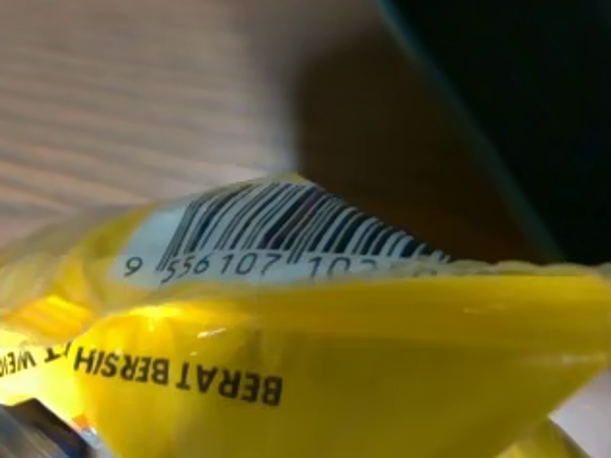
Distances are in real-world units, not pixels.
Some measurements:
Query: Between pixel [184, 60] and pixel [555, 217], what's the distance?
Result: 12.0 cm
Query: At what distance from the camera does pixel [290, 53] appear?
Result: 18.9 cm
Query: Could you estimate how far pixel [555, 217] is from the camera?
Result: 17.7 cm
Query: camera to pixel [420, 325] distance pls
Result: 7.1 cm
Query: Tell me the distance from the camera to pixel [542, 285].
Result: 7.1 cm
